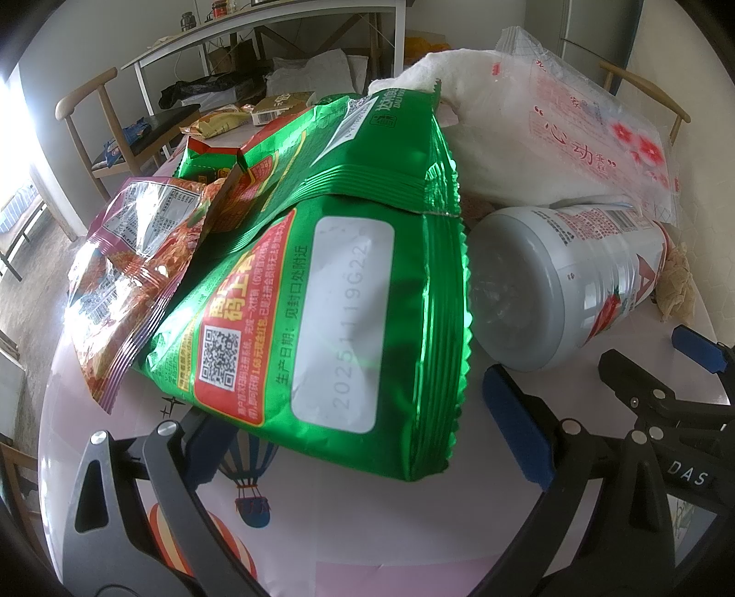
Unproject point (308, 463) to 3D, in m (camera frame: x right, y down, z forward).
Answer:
(-0.031, 0.084, 0.121)

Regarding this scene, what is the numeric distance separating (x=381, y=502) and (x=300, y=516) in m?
0.041

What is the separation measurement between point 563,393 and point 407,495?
112 millimetres

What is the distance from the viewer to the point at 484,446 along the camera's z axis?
0.118 metres

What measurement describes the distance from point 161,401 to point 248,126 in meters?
0.357

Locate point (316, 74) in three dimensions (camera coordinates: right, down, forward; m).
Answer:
(-0.266, -1.087, 1.066)

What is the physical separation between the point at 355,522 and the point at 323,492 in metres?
0.022

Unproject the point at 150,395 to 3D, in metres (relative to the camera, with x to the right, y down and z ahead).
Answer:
(-0.131, 0.060, 0.122)

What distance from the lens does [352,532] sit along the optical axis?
0.100 m

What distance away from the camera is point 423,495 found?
0.111m

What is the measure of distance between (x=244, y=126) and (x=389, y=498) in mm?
432

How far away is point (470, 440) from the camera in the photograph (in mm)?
121

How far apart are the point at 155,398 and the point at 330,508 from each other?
0.380 feet

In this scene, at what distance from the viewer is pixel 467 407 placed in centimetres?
13.1

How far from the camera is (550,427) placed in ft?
0.225

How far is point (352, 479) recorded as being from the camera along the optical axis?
0.384 feet

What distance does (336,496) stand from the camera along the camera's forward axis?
112 millimetres

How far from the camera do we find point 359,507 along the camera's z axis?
0.109 meters
